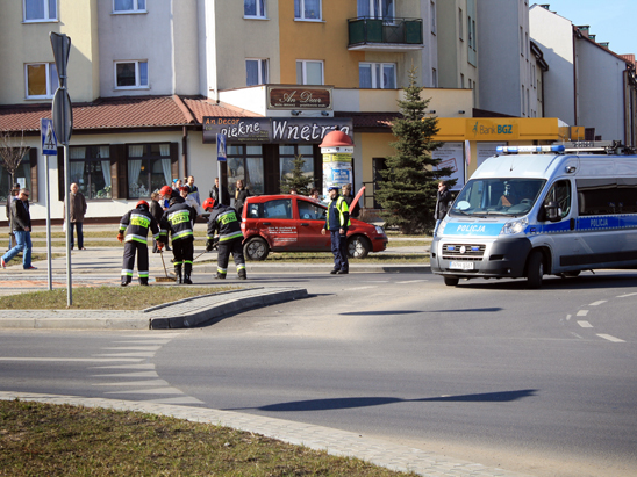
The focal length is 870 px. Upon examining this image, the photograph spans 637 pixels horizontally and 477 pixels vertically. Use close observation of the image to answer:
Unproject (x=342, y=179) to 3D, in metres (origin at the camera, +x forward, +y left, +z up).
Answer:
(28.27, -0.78, 1.93)

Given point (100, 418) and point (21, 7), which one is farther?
point (21, 7)

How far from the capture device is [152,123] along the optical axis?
114ft

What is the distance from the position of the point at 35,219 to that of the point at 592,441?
32946 mm

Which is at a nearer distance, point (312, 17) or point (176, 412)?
point (176, 412)

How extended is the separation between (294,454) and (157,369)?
3629 mm

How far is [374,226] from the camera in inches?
866

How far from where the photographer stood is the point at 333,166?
92.0 feet

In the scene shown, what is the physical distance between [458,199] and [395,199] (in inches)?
556

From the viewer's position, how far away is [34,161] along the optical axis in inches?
1425

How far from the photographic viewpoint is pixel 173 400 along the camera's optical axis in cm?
705

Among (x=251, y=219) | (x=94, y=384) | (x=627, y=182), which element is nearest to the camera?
(x=94, y=384)

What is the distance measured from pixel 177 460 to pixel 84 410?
1.55 meters

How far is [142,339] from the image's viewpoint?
10.5 meters

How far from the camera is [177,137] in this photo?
35572mm

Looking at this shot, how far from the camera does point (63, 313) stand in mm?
11965

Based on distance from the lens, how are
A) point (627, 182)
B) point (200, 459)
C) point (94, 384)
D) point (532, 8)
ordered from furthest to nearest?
1. point (532, 8)
2. point (627, 182)
3. point (94, 384)
4. point (200, 459)

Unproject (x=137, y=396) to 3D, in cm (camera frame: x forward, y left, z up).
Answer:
(720, 149, -131)

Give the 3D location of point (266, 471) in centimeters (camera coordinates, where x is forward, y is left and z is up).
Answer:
(473, 28, -127)

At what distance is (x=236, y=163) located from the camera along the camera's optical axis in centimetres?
3645

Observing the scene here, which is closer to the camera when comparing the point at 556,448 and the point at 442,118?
the point at 556,448

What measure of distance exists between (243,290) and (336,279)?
406 centimetres

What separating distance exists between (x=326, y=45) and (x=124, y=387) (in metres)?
33.5
